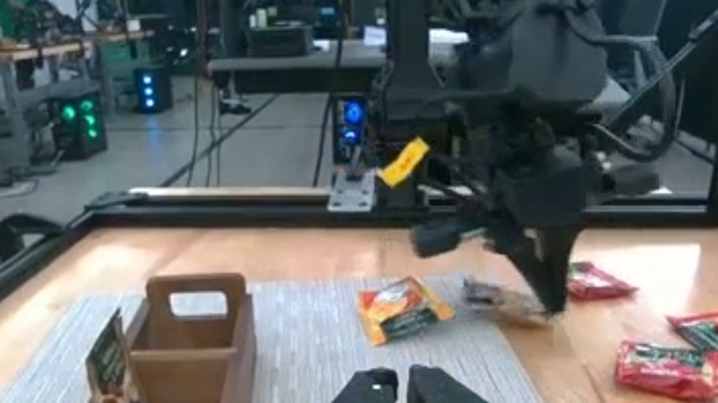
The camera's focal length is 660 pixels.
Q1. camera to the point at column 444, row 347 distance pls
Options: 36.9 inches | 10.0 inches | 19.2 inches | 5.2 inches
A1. 19.2 inches

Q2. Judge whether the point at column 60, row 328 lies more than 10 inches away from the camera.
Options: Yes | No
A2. Yes

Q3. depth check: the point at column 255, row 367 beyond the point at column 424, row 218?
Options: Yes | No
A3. No

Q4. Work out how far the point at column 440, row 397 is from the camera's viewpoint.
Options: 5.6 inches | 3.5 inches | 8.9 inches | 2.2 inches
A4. 3.5 inches

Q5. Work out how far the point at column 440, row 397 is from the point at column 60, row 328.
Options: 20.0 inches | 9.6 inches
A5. 20.0 inches

